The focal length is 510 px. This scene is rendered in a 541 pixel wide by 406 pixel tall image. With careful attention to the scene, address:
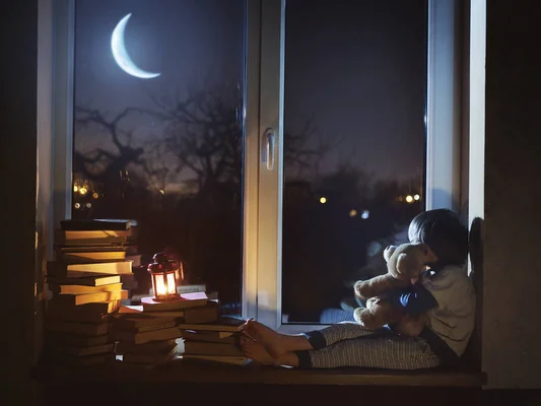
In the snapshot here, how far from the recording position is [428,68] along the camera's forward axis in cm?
223

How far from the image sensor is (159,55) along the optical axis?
2.26 metres

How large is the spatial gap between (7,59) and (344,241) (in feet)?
4.95

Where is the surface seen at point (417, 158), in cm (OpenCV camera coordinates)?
(65, -19, 225)

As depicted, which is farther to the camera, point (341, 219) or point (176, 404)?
point (341, 219)

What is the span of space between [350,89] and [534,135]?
2.57 feet

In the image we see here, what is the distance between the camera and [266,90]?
7.23 ft

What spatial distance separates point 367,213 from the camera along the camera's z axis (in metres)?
2.25

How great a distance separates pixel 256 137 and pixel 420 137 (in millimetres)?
727

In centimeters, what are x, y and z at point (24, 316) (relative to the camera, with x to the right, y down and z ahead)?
(-88, 41, 185)

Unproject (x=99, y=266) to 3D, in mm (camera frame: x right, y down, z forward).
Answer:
(-625, 233, 1891)

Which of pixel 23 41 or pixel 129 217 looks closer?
pixel 23 41

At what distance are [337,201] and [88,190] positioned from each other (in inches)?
42.7

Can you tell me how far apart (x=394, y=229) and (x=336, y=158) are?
40cm

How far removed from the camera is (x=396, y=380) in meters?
1.80

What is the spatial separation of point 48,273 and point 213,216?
70cm

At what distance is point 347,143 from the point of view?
2260mm

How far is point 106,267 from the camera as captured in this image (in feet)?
6.25

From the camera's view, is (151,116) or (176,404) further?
(151,116)

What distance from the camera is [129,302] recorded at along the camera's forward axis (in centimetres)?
222

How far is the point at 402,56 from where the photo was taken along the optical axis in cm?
227
